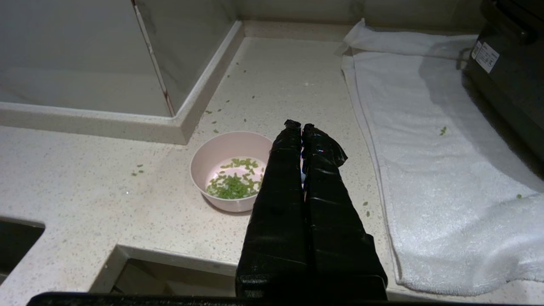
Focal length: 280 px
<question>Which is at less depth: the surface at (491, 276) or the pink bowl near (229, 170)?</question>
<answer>the surface at (491, 276)</answer>
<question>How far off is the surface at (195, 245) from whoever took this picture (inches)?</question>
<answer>13.1 inches</answer>
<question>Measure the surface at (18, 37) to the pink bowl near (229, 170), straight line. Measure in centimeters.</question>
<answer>33.4 centimeters</answer>
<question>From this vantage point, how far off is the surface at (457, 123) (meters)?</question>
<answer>0.463 meters</answer>
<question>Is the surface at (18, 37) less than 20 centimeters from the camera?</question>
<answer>nope</answer>
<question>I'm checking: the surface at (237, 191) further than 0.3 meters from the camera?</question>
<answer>yep</answer>
